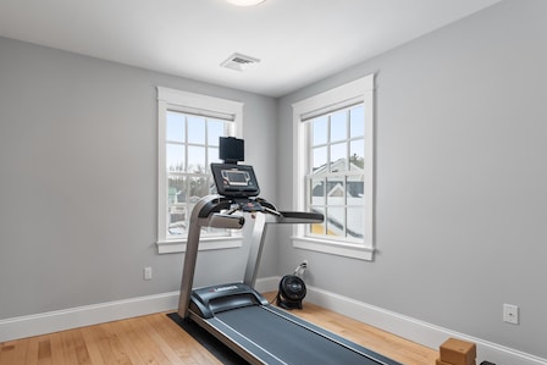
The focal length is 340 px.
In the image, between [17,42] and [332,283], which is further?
[332,283]

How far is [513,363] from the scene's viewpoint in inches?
95.6

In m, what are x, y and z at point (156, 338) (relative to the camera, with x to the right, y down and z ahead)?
(-1.01, 1.35, 2.72)

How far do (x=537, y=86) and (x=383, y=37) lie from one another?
115 centimetres

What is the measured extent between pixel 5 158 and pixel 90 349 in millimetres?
1757

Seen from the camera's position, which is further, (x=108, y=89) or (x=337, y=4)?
(x=108, y=89)

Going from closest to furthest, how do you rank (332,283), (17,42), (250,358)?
(250,358)
(17,42)
(332,283)

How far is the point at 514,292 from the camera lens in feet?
8.20

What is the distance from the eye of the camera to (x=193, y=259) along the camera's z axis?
316cm

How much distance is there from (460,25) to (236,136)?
2356 mm

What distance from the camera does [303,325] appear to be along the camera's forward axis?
2.84 m

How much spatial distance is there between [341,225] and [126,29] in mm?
2817

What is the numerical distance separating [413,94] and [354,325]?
2162 millimetres

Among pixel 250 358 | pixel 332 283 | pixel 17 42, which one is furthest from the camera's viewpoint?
pixel 332 283

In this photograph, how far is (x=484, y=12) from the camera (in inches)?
108

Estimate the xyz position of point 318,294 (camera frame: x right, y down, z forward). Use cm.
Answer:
(48, 127, 383)

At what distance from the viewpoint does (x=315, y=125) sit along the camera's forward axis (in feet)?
13.9

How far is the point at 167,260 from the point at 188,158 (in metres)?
1.19

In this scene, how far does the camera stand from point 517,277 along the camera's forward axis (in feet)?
8.20

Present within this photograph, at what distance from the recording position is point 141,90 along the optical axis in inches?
134

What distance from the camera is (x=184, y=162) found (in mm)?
3800

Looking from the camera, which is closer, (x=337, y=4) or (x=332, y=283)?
(x=337, y=4)

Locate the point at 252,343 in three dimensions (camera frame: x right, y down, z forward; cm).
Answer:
(-17, 120, 244)
